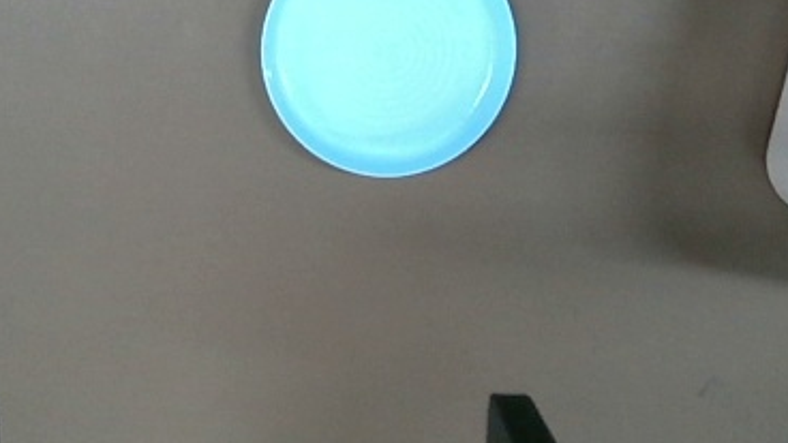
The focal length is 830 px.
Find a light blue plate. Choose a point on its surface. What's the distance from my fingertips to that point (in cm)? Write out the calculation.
Where the fingertips would meet: pixel (241, 440), depth ≈ 16.4 cm
Light blue plate: pixel (388, 26), depth ≈ 61.6 cm
Ahead = object depth − fingertip depth = 61.6 − 16.4 = 45.2 cm
Right of the fingertips ≈ 8.1 cm
Down from the fingertips ≈ -13.6 cm
Distance = √(ahead² + right² + down²) = √(45.2² + 8.1² + (-13.6)²) = 47.9 cm
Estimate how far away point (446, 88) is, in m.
0.621
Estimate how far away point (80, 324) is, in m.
0.664
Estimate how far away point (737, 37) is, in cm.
61.6
